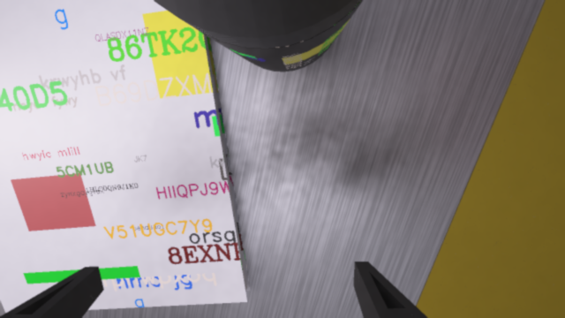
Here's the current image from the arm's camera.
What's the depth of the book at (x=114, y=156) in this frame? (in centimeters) It's roughly 13.6 centimeters from the lens.
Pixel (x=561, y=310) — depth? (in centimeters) I'd say 105.7 centimeters.
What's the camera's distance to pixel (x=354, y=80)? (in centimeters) Looks like 13.0 centimeters.
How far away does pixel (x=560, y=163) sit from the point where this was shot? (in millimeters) Roughly 924 millimeters from the viewpoint.
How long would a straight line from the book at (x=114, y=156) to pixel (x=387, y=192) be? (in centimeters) Just about 14.1 centimeters.
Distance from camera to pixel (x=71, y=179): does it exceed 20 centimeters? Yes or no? no
